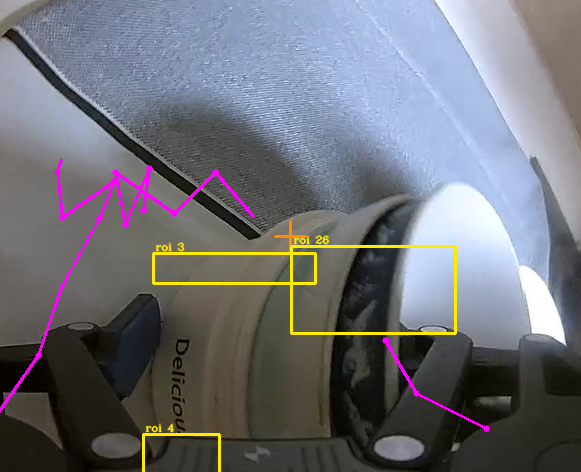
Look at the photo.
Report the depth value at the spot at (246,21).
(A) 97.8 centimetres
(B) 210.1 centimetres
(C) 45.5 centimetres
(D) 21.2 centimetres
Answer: (D) 21.2 centimetres
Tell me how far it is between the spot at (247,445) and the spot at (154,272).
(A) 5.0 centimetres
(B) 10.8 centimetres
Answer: (B) 10.8 centimetres
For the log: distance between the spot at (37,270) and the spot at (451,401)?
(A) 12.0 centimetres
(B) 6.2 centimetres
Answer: (A) 12.0 centimetres
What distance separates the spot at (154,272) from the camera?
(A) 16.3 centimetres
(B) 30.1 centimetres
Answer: (A) 16.3 centimetres
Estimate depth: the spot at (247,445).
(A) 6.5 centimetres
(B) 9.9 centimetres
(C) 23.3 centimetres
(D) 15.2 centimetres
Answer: (A) 6.5 centimetres
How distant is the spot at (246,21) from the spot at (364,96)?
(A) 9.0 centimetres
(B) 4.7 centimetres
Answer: (A) 9.0 centimetres
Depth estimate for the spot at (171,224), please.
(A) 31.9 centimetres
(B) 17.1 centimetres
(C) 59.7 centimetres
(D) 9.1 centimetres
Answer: (B) 17.1 centimetres
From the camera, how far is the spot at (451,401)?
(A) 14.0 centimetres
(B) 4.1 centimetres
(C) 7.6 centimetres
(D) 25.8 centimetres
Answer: (C) 7.6 centimetres
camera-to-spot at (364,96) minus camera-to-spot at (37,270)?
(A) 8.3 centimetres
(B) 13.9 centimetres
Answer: (B) 13.9 centimetres
